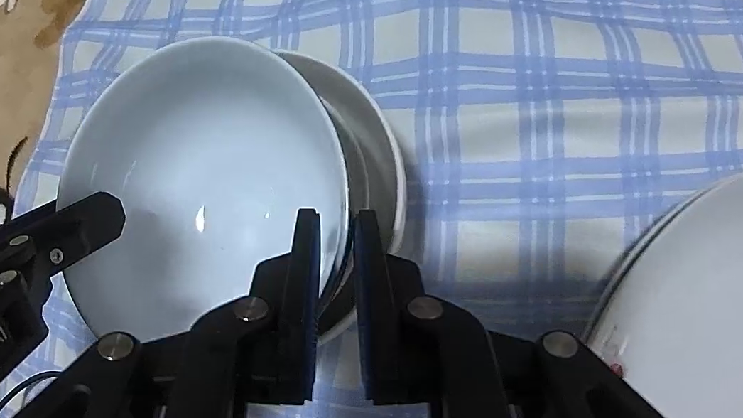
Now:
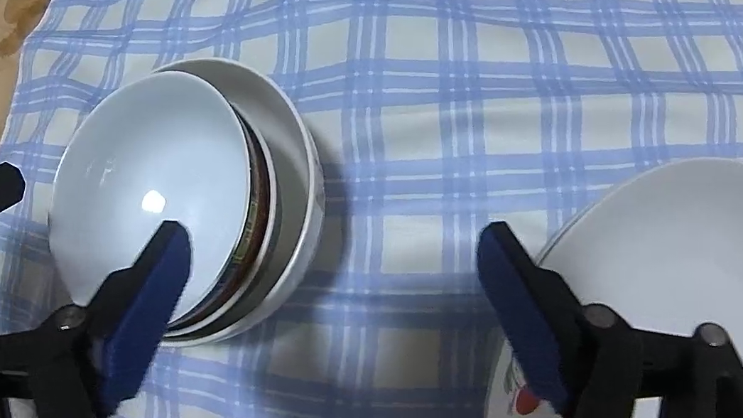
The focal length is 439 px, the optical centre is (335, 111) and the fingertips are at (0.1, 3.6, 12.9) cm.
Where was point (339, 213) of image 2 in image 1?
[414, 218]
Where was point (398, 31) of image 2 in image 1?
[470, 24]
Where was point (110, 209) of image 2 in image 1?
[165, 211]
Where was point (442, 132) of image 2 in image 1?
[520, 133]
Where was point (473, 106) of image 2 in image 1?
[553, 105]
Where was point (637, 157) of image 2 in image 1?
[710, 162]
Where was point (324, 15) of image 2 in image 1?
[391, 5]
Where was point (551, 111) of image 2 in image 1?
[630, 113]
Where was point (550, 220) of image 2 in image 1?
[627, 227]
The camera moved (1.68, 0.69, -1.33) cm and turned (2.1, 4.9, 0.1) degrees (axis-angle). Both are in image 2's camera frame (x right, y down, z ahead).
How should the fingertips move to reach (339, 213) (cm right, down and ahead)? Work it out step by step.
Same point in image 1: (414, 218)
Lens distortion: small
Without the rotation = (414, 218) rotated by (-2.1, -4.9, -0.1) degrees = (377, 234)
Parallax in x = 377 − 339 = 38 px
Pixels from centre = 377 − 335 = 42 px
Depth = (focal length × move right − pixels from centre × move ahead) ÷ parallax = (439 × 1.68 − 42 × (-1.33)) ÷ 38 = (737.52 − (-55.86)) ÷ 38 = 793.38 ÷ 38 = 20.9 cm
Right of the camera = (x − centre x) × depth ÷ focal length = (339 − 335) × 20.9 ÷ 439 = 0.2 cm
Down from the camera = (y − centre y) × depth ÷ focal length = (213 − 111) × 20.9 ÷ 439 = 4.9 cm
From the fingertips = (right, down, depth) − fingertips = (0.2, 4.9, 20.9) − (0.1, 3.6, 12.9) = (0.1, 1.3, 8.0) cm
Between the fingers? no
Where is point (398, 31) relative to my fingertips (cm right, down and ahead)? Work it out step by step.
Same point in image 1: (470, 24)
Lens distortion: too large to triangulate
Depth ≈ 24.0 cm
Right of the camera ≈ 3.6 cm
Down from the camera ≈ -4.4 cm
From the fingertips = (right, down, depth) − fingertips = (3.6, -4.4, 24.0) − (0.1, 3.6, 12.9) = (3.5, -8.0, 11.1) cm
Between the fingers? no
